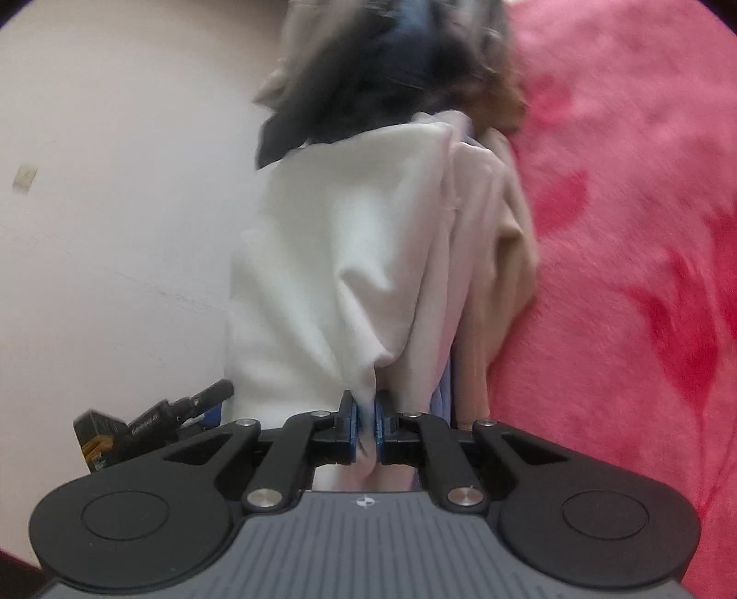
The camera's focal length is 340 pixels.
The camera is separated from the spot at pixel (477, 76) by 189 mm.
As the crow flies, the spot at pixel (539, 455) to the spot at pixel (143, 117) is 1259 mm.
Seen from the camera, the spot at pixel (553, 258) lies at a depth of 175 mm.
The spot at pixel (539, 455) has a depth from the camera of 74 mm.
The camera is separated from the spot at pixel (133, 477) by 56 mm.
